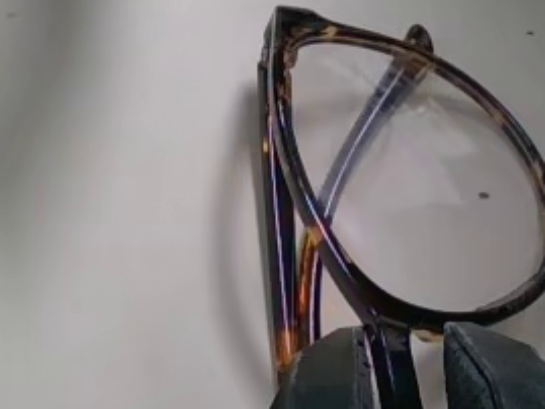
<question>What's the distance to the spot at (543, 274) from the camera position? Report lengths in metres. A rough figure will do.</question>
<answer>0.12 m.</answer>
<question>What's the depth to the spot at (61, 195)? Report lengths in metres. A rough figure will do.</question>
<answer>0.14 m.</answer>
<question>Of the spot at (483, 167) and the spot at (418, 407), is the latter farther from the camera? Write 1 for yes and 0 for no.</question>
<answer>0</answer>
<question>What distance separates the spot at (313, 252) from the camera? Report lengths in metres. A rough figure will do.</question>
<answer>0.12 m.</answer>
<question>What is the distance between the camera and the spot at (88, 407)? Report lengths in metres. A rough figure will do.</question>
<answer>0.12 m.</answer>
<question>Let me know the depth of the spot at (317, 312). Report lengths in metres. A rough figure will do.</question>
<answer>0.11 m.</answer>
<question>Kindly provide the distance between the spot at (313, 252) and the spot at (483, 167). Report lengths in metres. A rough figure will do.</question>
<answer>0.04 m.</answer>
